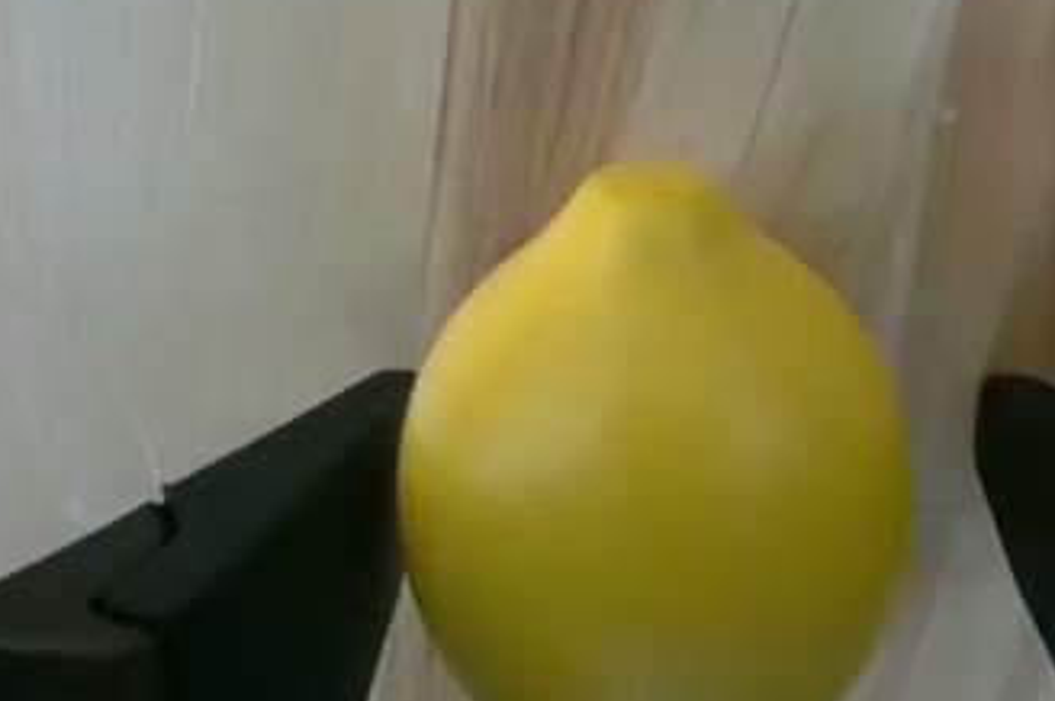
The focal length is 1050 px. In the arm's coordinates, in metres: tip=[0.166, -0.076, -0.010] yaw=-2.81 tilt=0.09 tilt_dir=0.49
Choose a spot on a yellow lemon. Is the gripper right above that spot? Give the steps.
Yellow lemon: pixel (657, 474)
Where the gripper would land: (707, 417)
Error right in the image ≈ -0.004 m
Error up in the image ≈ 0.007 m (measured in the arm's xy plane; from this camera angle, the point appears below the landing spot)
Image right, in the arm's axes = (cos(yaw), sin(yaw)) = (cos(-2.81), sin(-2.81)) = (-0.946, -0.326)
Image up, in the arm's axes = (-sin(yaw), cos(yaw)) = (0.326, -0.946)
Move = error right · image right + error up · image up = -0.004 · (-0.946, -0.326) + 0.007 · (0.326, -0.946) = (0.006, -0.005) m
New position = tip + move = (0.166, -0.076) + (0.006, -0.005) = (0.172, -0.081) m
Length of the move = √(0.006² + (-0.005)²) = 0.008 m
Lined up (within 0.02 m)? 0.008 < 0.02, so yes
